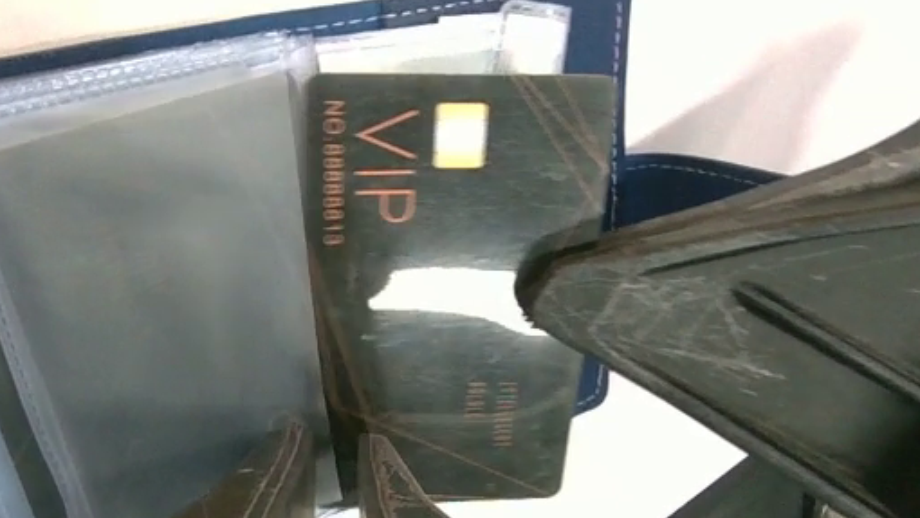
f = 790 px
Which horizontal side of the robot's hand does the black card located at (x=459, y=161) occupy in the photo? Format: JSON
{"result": "right"}
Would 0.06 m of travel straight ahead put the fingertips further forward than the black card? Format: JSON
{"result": true}
